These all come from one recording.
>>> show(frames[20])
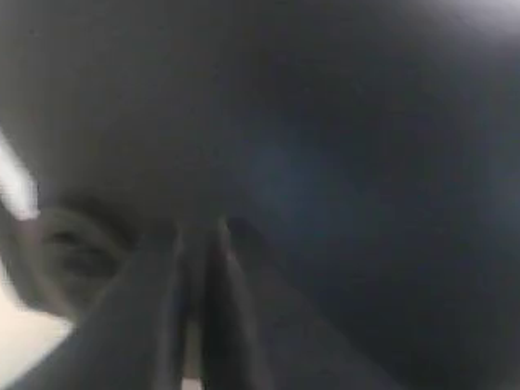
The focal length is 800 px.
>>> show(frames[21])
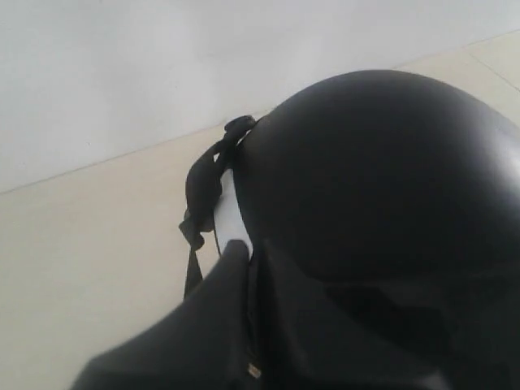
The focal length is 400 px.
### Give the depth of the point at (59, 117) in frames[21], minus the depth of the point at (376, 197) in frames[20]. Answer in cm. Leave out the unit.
36.4

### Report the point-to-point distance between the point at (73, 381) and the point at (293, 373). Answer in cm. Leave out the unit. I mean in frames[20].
2.1

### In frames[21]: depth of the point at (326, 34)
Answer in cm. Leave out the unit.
67.2

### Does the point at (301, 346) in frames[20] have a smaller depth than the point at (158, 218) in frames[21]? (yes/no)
yes

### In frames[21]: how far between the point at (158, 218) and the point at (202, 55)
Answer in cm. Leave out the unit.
25.4

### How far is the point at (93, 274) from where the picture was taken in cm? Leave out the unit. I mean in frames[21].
54.8

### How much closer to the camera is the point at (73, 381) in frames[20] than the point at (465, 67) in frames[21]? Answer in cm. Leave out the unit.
75.7

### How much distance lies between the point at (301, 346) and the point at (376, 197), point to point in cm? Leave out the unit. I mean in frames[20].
11.8

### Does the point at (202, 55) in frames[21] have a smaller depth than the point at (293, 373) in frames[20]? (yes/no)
no

